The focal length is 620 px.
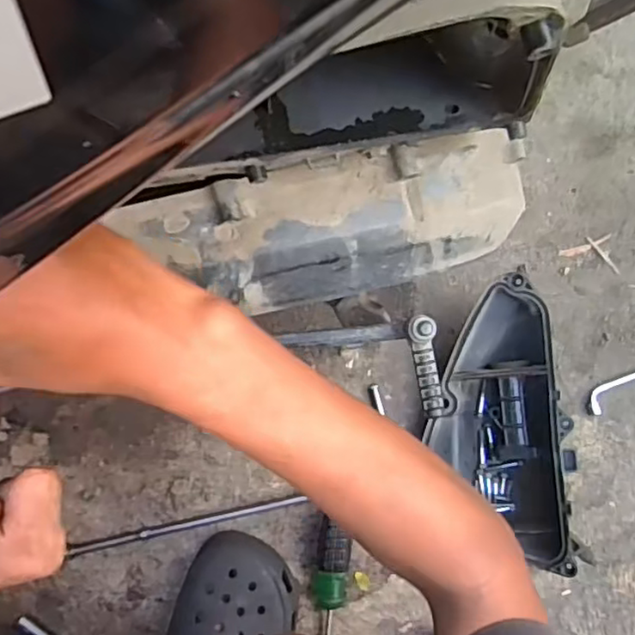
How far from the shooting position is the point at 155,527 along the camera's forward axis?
649mm

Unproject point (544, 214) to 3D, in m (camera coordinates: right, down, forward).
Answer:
(0.258, -0.114, 0.679)

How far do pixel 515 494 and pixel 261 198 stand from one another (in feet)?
1.415

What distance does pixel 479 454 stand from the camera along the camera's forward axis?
648 millimetres

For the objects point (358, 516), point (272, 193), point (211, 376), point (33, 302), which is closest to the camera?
point (33, 302)

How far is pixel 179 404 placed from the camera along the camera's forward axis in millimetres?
285

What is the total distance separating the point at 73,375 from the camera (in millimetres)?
263

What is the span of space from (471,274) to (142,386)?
484 mm

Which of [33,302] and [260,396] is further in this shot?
[260,396]

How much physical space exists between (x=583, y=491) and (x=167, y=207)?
52.2 cm

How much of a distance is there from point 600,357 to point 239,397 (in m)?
0.500

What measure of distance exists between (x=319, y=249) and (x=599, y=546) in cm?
49.2

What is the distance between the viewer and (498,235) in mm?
426

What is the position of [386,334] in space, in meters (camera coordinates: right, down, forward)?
(0.049, 0.014, 0.424)

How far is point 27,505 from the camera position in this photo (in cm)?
29.2

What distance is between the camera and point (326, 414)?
312 millimetres

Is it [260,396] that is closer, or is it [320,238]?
[260,396]

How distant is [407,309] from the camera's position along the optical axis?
0.679 meters

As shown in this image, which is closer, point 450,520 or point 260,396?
point 260,396

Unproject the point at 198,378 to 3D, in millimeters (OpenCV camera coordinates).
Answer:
(-49, 28, 285)

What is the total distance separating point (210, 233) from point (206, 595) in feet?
1.256

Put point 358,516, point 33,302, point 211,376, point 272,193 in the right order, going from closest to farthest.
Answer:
point 33,302 < point 211,376 < point 358,516 < point 272,193

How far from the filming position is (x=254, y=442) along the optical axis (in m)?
0.301
